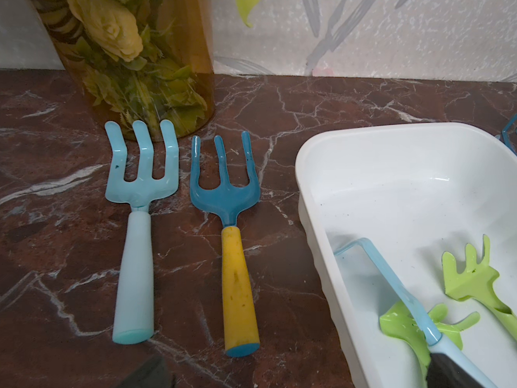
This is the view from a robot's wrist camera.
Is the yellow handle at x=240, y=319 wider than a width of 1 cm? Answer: yes
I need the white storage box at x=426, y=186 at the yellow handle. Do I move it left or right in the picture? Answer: left
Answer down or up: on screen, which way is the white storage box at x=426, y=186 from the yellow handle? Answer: up
